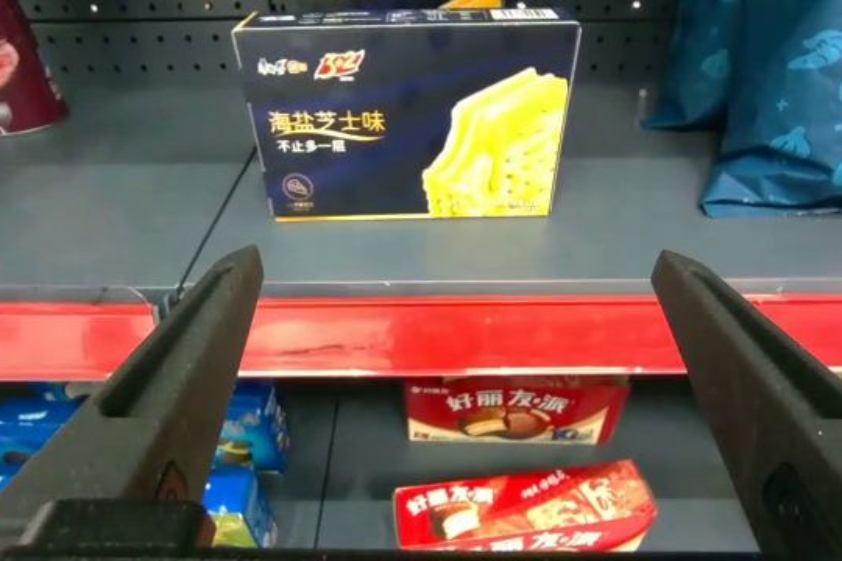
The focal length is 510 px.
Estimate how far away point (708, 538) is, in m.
0.554
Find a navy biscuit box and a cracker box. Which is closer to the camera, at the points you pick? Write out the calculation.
Navy biscuit box: at (407, 100), depth ≈ 27.0 cm
Cracker box: at (580, 508), depth ≈ 47.6 cm
Compare the depths: 27.0 < 47.6
Answer: navy biscuit box
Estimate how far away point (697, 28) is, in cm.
35.2
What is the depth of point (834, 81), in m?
0.254
